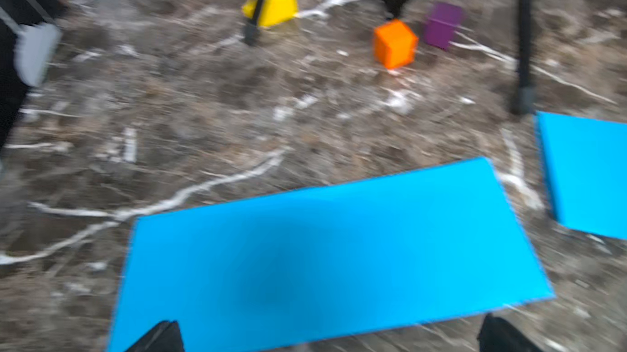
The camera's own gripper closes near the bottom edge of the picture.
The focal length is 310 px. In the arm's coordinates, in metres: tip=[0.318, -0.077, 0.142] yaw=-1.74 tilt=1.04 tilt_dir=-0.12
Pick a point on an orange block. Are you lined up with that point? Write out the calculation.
Orange block: pixel (395, 42)
Spot straight below the gripper: (341, 350)
Gap right in the picture: about 0.062 m
Gap up in the picture: about 0.243 m
Picture right, in the arm's axes = (cos(yaw), sin(yaw)) = (cos(-1.74), sin(-1.74)) = (-0.168, -0.986)
Picture up, in the arm's axes = (-sin(yaw), cos(yaw)) = (0.986, -0.168)
Move = gap right * picture right + gap up * picture up = 0.062 * (-0.168, -0.986) + 0.243 * (0.986, -0.168) = (0.229, -0.102) m
Target = tip + move = (0.318, -0.077) + (0.229, -0.102) = (0.547, -0.179) m
Distance to move = sqrt(0.229^2 + (-0.102)^2) = 0.251 m
Lined up (within 0.02 m)? 0.251 >= 0.02, so no
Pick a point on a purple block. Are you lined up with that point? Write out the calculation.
Purple block: pixel (444, 19)
Spot straight below the gripper: (341, 350)
Gap right in the picture: about 0.114 m
Gap up in the picture: about 0.268 m
Picture right, in the arm's axes = (cos(yaw), sin(yaw)) = (cos(-1.74), sin(-1.74)) = (-0.168, -0.986)
Picture up, in the arm's axes = (-sin(yaw), cos(yaw)) = (0.986, -0.168)
Move = gap right * picture right + gap up * picture up = 0.114 * (-0.168, -0.986) + 0.268 * (0.986, -0.168) = (0.245, -0.157) m
Target = tip + move = (0.318, -0.077) + (0.245, -0.157) = (0.563, -0.234) m
Distance to move = sqrt(0.245^2 + (-0.157)^2) = 0.291 m
Lined up (within 0.02 m)? 0.291 >= 0.02, so no
